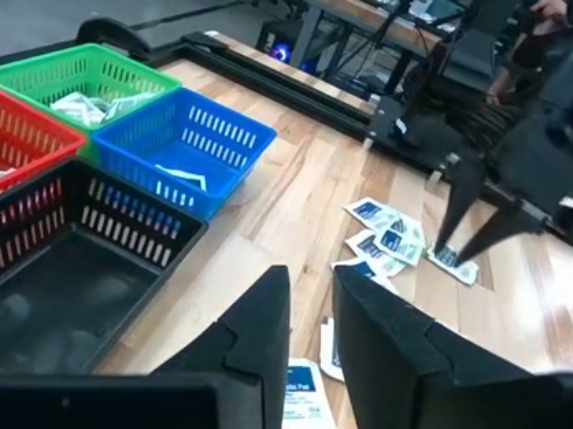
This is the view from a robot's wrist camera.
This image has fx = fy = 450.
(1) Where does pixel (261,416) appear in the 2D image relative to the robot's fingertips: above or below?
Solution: Pixel (261,416) appears below the robot's fingertips in the 2D image.
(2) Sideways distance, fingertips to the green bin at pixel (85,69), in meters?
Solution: Looks like 0.209m to the left.
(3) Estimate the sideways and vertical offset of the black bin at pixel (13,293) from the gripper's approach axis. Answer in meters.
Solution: Move 0.170m to the left and 0.085m down.
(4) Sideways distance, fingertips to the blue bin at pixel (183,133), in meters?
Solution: Looks like 0.107m to the left.
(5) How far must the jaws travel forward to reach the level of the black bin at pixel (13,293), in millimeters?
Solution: 140mm or so.
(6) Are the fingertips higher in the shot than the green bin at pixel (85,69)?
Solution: No.
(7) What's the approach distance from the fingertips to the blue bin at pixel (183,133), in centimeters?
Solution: Something like 37.3cm.
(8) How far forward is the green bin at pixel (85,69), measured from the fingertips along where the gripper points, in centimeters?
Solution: It's 39.1cm.
